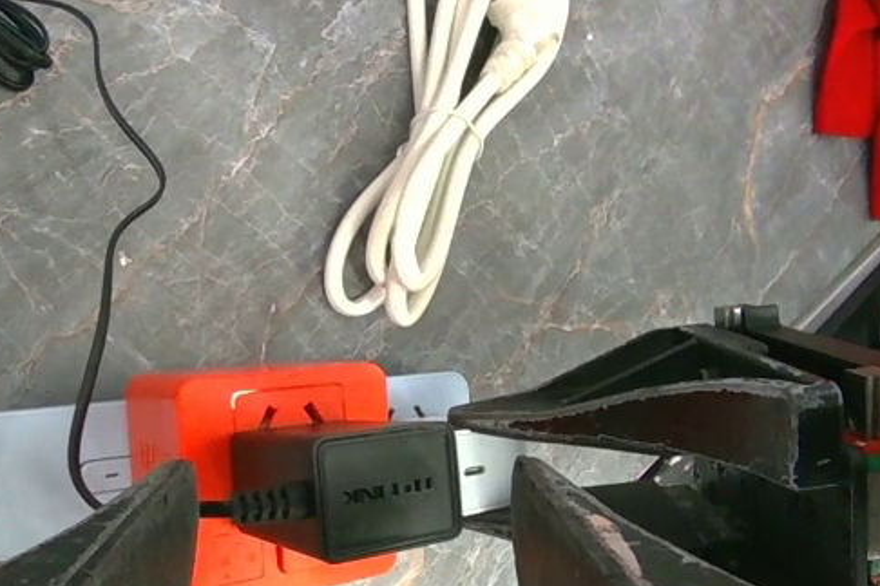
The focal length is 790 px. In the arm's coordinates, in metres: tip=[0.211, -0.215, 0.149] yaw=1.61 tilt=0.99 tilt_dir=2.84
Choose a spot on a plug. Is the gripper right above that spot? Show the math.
Plug: at (346, 487)
Spot straight below the gripper: (332, 470)
Offset right in the image ≈ 0.003 m
Offset up in the image ≈ -0.003 m
Image right, in the arm's axes = (cos(yaw), sin(yaw)) = (cos(1.61), sin(1.61)) = (-0.039, 0.999)
Image up, in the arm's axes = (-sin(yaw), cos(yaw)) = (-0.999, -0.039)
Move = offset right × image right + offset up × image up = 0.003 × (-0.039, 0.999) + (-0.003) × (-0.999, -0.039) = (0.003, 0.003) m
Goal = tip + move = (0.211, -0.215) + (0.003, 0.003) = (0.214, -0.212) m
Length of the move = √(0.003² + 0.003²) = 0.004 m
Lined up (within 0.02 m)? 0.004 < 0.02, so yes
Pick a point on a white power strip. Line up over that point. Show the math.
White power strip: at (26, 501)
Spot straight below the gripper: (332, 470)
Offset right in the image ≈ -0.050 m
Offset up in the image ≈ -0.015 m
Image right, in the arm's axes = (cos(yaw), sin(yaw)) = (cos(1.61), sin(1.61)) = (-0.039, 0.999)
Image up, in the arm's axes = (-sin(yaw), cos(yaw)) = (-0.999, -0.039)
Move = offset right × image right + offset up × image up = -0.050 × (-0.039, 0.999) + (-0.015) × (-0.999, -0.039) = (0.017, -0.049) m
Goal = tip + move = (0.211, -0.215) + (0.017, -0.049) = (0.228, -0.264) m
Length of the move = √(0.017² + (-0.049)²) = 0.052 m
Lined up to begin with (within 0.02 m)? 0.052 ≥ 0.02, so no
